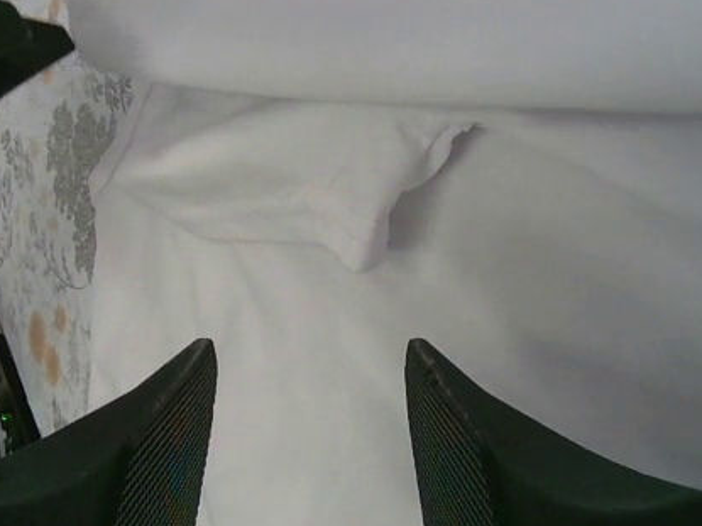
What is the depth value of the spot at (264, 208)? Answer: 0.240 metres
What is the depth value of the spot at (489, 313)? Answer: 0.188 metres
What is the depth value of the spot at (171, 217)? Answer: 0.292 metres
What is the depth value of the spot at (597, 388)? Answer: 0.165 metres
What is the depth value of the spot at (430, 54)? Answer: 0.174 metres
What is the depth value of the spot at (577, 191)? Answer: 0.169 metres
